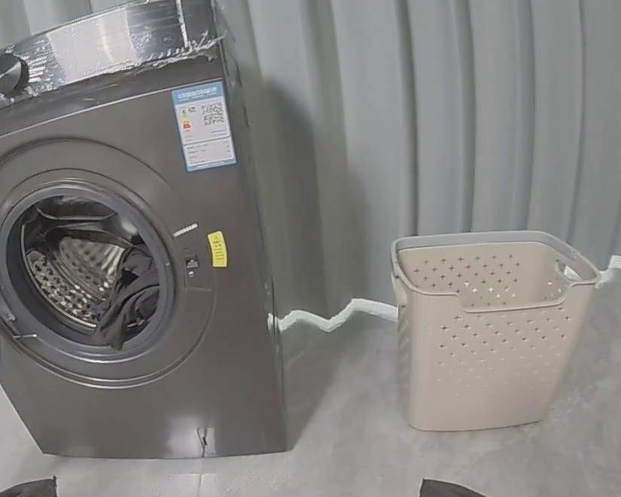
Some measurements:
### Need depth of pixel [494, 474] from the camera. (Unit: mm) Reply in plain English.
The depth of pixel [494, 474] is 672 mm.

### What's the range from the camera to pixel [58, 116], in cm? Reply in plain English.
Looking through the camera, pixel [58, 116] is about 45.8 cm away.

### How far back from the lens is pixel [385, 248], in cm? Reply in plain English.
From where the picture was taken, pixel [385, 248] is about 122.7 cm away.

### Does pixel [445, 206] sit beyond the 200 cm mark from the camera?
no

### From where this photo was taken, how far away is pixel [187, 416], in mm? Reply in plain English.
Looking through the camera, pixel [187, 416] is about 679 mm away.

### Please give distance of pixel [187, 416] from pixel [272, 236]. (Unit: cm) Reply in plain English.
The estimated distance from pixel [272, 236] to pixel [187, 416] is 58.9 cm.

